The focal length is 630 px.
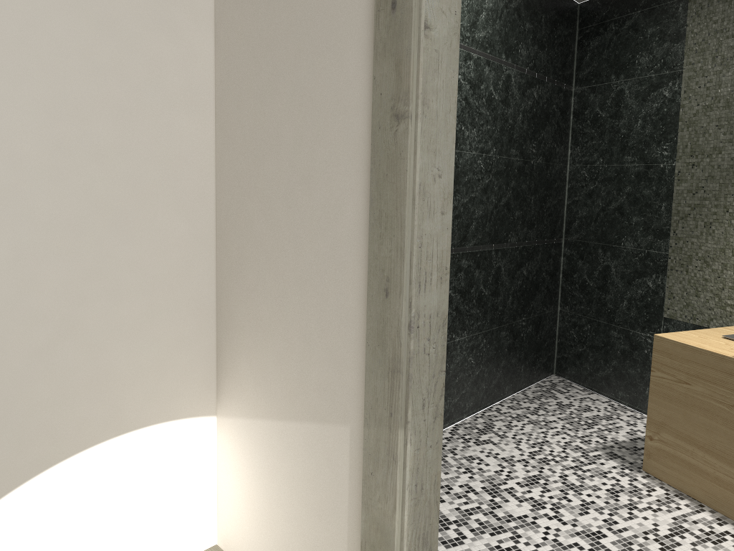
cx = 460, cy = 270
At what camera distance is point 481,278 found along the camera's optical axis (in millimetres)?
3871

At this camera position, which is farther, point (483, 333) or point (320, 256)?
point (483, 333)

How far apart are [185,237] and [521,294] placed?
2.57 meters

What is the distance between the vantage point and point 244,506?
2266 mm

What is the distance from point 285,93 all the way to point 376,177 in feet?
1.73

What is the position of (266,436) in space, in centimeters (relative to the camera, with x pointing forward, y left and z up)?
(212, 66, -56)

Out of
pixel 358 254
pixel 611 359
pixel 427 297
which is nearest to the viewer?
pixel 427 297

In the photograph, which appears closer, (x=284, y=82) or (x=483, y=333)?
(x=284, y=82)

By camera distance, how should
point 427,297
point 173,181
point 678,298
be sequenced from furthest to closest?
1. point 678,298
2. point 173,181
3. point 427,297

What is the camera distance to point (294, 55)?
6.09 ft

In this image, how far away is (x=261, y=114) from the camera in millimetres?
2009

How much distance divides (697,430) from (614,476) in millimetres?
504

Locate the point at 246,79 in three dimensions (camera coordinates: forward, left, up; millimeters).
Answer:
(2062, 704, 628)

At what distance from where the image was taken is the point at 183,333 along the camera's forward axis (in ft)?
7.31

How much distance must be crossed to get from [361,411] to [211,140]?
1163 mm

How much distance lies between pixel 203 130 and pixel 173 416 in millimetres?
1018

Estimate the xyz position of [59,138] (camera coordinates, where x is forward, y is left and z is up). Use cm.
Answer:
(183, 117, 38)

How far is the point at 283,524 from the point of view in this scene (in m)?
2.08

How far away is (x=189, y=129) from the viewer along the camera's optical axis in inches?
85.1

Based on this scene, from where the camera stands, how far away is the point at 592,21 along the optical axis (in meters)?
4.46

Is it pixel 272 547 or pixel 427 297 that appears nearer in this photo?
pixel 427 297

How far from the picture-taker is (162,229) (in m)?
2.12

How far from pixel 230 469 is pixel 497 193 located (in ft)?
7.50
